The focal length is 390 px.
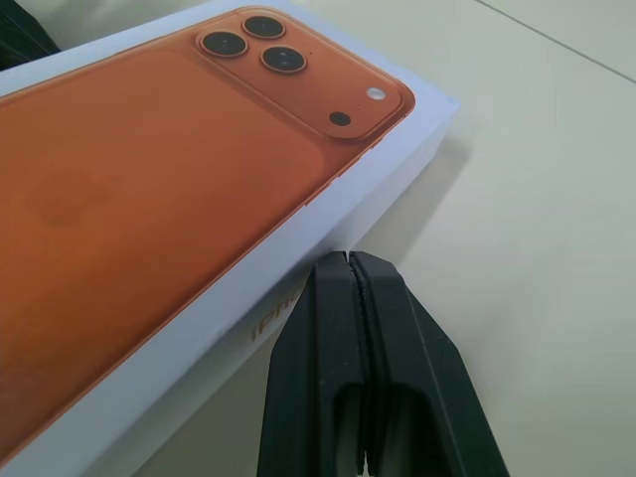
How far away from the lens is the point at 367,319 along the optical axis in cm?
6.8

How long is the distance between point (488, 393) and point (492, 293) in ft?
0.104

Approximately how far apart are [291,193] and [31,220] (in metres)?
0.055

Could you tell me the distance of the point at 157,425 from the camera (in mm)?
75

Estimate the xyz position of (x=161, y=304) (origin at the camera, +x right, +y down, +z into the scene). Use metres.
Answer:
(-0.029, 0.013, 0.074)

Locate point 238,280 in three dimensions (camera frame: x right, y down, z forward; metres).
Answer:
(-0.015, 0.008, 0.078)

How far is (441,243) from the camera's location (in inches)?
5.22

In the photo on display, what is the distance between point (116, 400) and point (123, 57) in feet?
0.313

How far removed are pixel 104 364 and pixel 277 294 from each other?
35 mm

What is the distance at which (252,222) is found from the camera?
8.6 centimetres

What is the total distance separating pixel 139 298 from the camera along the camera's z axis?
7.5 cm

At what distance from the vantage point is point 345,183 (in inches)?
3.81

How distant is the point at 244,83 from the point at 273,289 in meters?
0.065

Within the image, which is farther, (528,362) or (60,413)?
(528,362)

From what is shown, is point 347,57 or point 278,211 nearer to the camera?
point 278,211

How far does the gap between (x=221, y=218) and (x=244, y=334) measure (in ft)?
0.084

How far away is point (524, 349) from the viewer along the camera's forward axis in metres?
0.114

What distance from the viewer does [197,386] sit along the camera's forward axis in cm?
8.0

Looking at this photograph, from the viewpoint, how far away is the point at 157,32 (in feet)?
0.398

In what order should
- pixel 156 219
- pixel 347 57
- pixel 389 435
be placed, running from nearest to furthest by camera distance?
pixel 389 435 → pixel 156 219 → pixel 347 57

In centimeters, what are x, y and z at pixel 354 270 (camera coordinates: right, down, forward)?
(0.9, 0.7, 8.5)

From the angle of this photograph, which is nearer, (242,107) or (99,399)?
(99,399)

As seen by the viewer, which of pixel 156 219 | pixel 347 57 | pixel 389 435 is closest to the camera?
pixel 389 435
